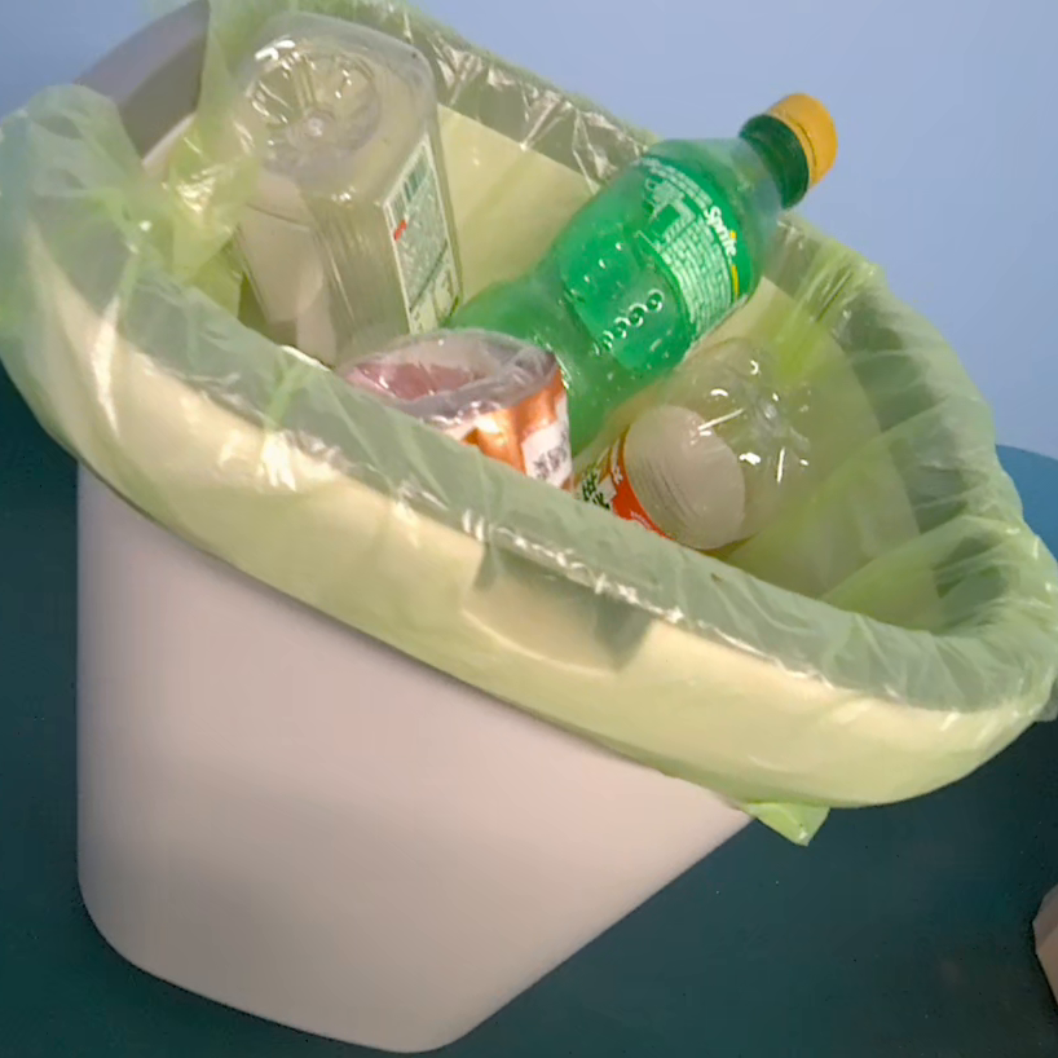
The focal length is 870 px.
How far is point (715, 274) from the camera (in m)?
0.283
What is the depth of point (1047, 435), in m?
0.623
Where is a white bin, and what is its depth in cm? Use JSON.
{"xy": [358, 849], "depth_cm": 25.6}
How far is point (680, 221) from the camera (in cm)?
27.7
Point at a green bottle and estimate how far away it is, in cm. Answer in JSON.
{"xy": [660, 255], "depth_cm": 27.6}
